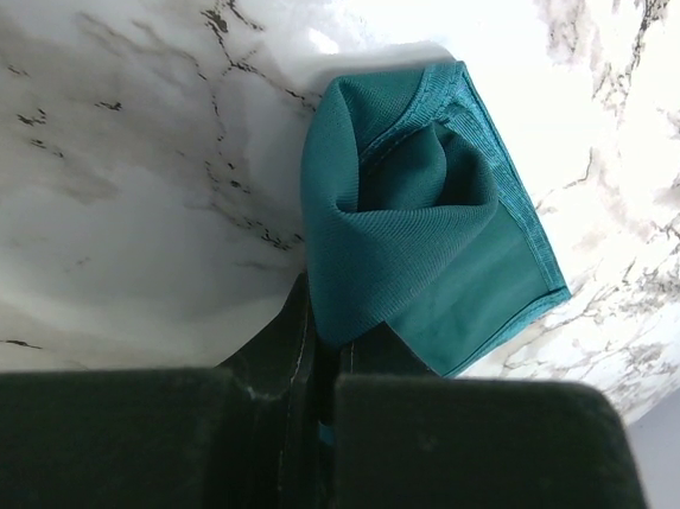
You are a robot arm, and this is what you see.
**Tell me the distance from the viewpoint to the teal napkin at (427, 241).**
Approximately 10.6cm

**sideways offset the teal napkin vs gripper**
2.2cm right

